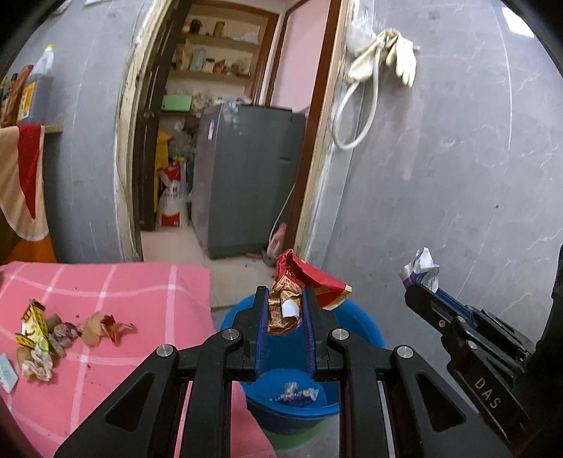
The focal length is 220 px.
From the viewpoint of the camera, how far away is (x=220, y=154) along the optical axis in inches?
36.81

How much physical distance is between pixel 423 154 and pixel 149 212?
5.160 feet

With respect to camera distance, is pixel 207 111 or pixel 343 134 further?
pixel 207 111

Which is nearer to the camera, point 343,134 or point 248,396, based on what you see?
point 248,396

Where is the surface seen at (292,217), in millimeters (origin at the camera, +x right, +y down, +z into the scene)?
(44, -88, 967)

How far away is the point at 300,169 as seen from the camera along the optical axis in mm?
887

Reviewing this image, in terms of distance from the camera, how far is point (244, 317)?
89 millimetres

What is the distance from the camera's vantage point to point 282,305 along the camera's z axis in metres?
0.105

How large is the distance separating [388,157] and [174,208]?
4.531 ft

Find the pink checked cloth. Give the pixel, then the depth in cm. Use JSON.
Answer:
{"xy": [116, 292], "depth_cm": 21.2}

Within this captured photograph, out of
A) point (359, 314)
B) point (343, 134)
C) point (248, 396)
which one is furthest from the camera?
point (343, 134)

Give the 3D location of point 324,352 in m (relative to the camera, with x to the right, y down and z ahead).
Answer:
(0.015, 0.041, 0.068)

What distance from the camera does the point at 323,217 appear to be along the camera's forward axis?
900 millimetres

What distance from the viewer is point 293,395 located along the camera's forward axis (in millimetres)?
419

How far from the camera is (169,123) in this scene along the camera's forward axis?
126.0 centimetres

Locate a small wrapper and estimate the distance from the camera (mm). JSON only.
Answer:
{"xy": [299, 393], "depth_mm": 430}

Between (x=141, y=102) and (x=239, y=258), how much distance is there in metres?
0.983

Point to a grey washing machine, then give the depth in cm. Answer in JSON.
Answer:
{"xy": [250, 176], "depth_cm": 106.8}

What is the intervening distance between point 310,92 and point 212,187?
798 millimetres

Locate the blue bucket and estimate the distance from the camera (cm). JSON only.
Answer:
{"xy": [362, 324], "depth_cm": 35.4}

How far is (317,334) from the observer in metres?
0.077

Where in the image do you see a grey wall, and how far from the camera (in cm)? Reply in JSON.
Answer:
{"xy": [457, 159], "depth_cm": 42.6}
